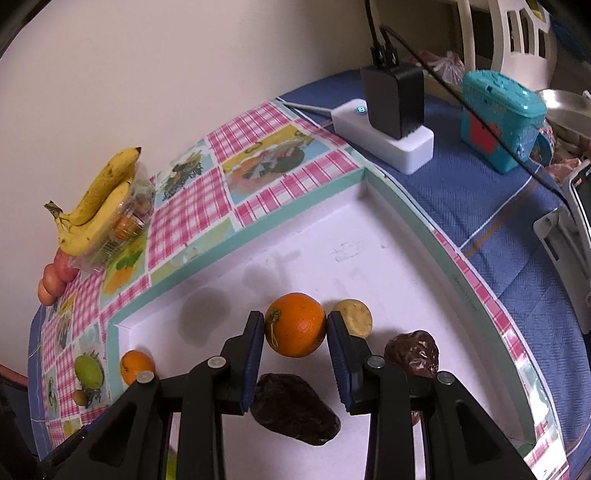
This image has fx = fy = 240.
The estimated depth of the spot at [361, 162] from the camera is 8.3 in.
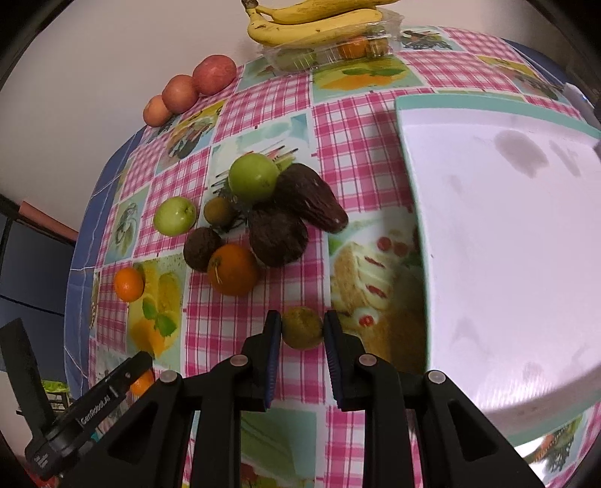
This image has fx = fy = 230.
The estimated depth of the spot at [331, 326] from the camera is 3.9 in.
